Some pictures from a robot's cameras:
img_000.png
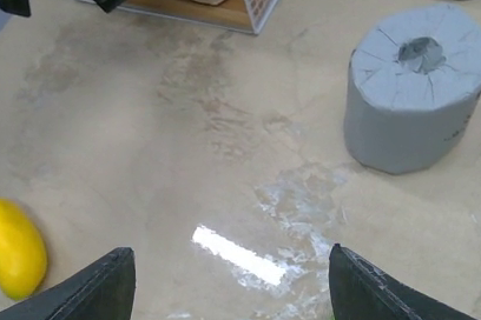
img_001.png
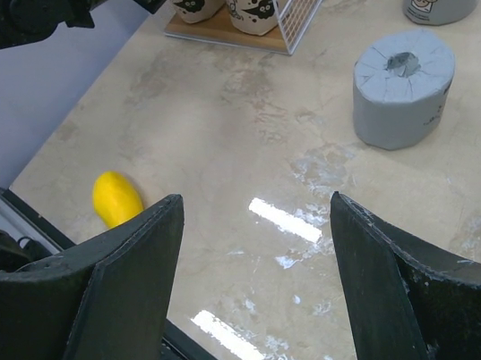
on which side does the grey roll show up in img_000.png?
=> right
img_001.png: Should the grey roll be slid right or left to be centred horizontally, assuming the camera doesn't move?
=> left
